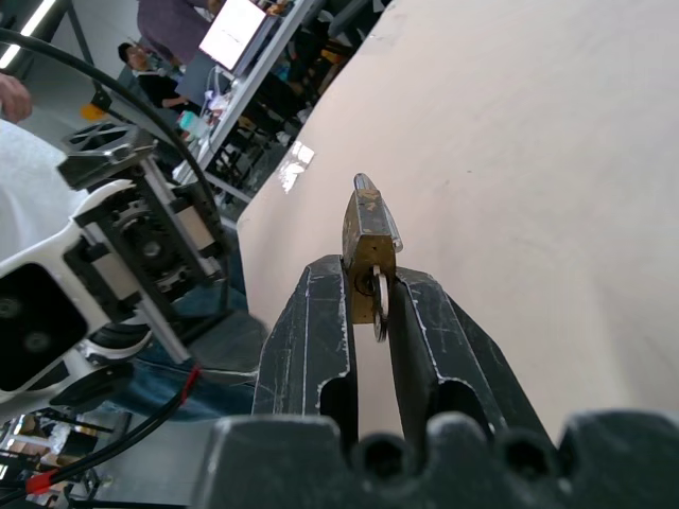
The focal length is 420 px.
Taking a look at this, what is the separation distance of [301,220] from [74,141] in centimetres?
29.1

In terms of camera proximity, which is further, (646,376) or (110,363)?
(110,363)

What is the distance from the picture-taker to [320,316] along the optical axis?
69 millimetres

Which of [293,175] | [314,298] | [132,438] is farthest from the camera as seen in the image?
[293,175]

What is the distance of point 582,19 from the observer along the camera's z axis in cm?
25.3

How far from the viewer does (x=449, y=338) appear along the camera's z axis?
2.64 inches

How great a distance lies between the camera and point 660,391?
138 millimetres

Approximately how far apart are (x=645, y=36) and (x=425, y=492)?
0.257 m

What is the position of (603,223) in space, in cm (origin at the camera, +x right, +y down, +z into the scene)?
(11.7, -1.4, 18.1)

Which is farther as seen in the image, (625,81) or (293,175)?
(293,175)

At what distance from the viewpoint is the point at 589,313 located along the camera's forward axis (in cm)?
16.8

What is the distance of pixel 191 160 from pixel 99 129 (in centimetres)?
5.0

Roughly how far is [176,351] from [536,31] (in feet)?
0.997

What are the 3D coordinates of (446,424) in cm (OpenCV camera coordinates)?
(1.5, 2.2, 5.5)

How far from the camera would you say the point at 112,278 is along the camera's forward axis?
16.2cm

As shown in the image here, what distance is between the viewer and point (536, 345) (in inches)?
7.06

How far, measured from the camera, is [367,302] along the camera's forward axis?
0.300 ft

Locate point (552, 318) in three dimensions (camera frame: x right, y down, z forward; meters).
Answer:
(0.094, 0.028, 0.179)

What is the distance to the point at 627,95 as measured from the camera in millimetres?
200

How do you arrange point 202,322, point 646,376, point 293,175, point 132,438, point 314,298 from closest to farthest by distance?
1. point 314,298
2. point 646,376
3. point 202,322
4. point 132,438
5. point 293,175

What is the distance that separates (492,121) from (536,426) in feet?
0.835

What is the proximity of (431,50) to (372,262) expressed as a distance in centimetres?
39.4

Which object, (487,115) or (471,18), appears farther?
(471,18)
